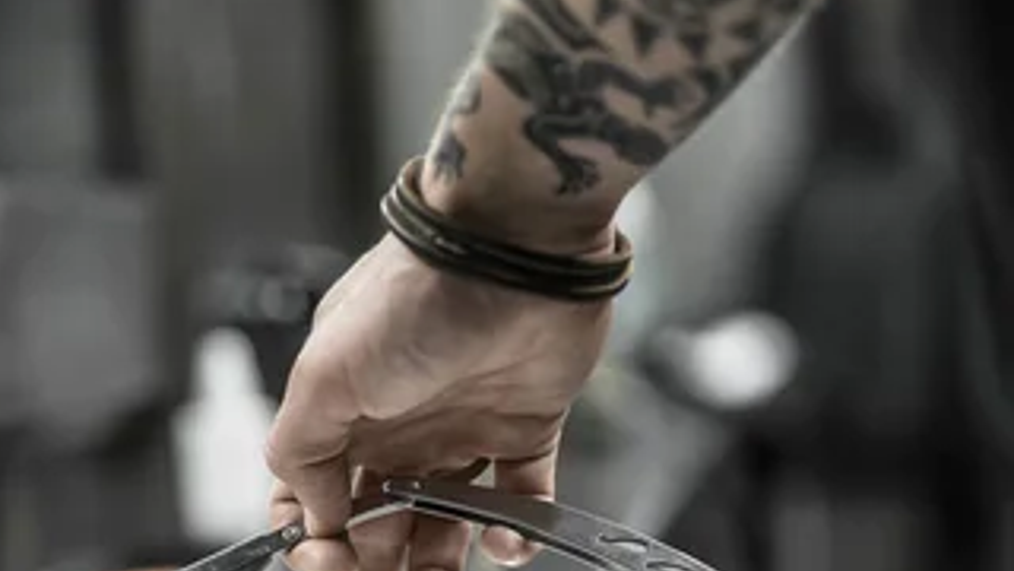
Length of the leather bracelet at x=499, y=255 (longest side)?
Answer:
70 mm
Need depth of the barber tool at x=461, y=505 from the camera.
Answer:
872 mm
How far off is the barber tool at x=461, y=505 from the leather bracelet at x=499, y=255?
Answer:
72 mm
